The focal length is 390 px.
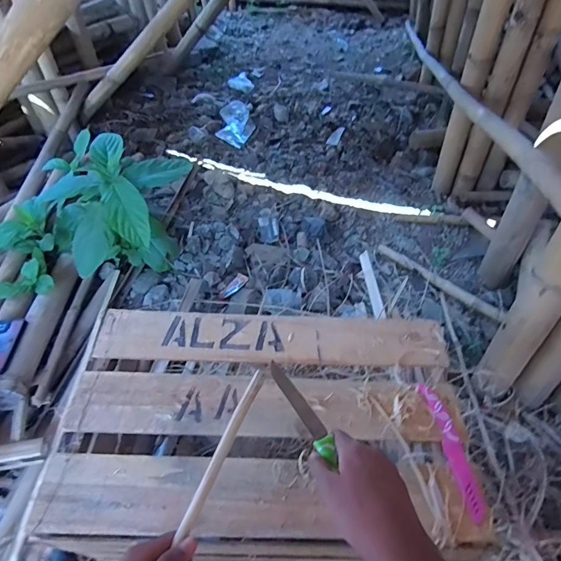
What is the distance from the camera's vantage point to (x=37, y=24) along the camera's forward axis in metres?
0.65

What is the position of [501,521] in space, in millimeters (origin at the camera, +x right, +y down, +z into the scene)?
(397, 432, 682)

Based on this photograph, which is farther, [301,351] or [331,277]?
[331,277]

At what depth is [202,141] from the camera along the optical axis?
185.8 centimetres

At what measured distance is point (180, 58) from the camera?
2.39 m

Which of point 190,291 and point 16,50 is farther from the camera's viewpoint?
point 190,291

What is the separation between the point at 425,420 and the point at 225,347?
0.33 meters

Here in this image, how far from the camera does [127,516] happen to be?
1.599 feet

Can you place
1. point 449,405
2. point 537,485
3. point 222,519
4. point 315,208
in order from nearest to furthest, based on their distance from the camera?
point 222,519 < point 449,405 < point 537,485 < point 315,208

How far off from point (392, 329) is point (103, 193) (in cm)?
86.7

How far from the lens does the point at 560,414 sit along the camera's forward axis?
946 mm

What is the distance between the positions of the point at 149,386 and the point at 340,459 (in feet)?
1.13

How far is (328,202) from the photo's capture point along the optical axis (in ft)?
5.23

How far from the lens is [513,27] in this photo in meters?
1.19

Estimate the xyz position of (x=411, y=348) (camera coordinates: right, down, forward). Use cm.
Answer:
(22.7, 11.8, 66.0)

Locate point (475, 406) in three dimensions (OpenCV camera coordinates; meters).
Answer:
(0.472, 0.306, 0.922)

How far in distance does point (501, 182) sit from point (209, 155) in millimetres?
1257

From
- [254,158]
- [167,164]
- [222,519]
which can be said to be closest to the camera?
[222,519]

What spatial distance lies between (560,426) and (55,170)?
1671mm

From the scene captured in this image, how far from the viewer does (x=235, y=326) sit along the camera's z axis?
677mm

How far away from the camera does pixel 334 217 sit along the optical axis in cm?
152.2

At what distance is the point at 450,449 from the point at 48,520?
539mm
